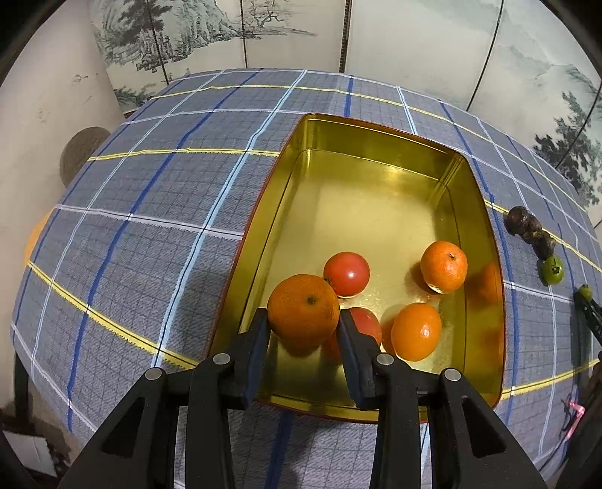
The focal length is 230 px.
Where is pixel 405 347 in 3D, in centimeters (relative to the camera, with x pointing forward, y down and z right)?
(12.3, 5.7, 6.4)

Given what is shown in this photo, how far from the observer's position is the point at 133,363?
0.13m

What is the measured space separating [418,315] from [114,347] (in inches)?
9.14

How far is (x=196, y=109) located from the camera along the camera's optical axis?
0.30 m

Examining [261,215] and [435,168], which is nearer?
[261,215]

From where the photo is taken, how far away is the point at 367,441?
0.375 feet

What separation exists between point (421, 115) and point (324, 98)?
0.17 m

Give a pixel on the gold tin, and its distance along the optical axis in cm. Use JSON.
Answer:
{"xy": [376, 139], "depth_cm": 20.6}

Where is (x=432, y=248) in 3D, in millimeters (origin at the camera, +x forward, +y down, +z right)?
(153, -4, 98)

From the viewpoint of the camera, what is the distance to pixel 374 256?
18.0 centimetres

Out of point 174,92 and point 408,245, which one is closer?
point 408,245

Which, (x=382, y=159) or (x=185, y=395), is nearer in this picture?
(x=185, y=395)

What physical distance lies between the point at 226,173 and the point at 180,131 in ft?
0.49

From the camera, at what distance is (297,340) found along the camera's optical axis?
10.7cm

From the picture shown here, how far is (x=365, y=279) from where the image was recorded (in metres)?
0.15

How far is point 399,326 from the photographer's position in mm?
128

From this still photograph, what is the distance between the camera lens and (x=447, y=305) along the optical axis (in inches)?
6.27

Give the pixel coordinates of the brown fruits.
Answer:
[531, 231]

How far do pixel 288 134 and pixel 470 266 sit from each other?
9.66 inches
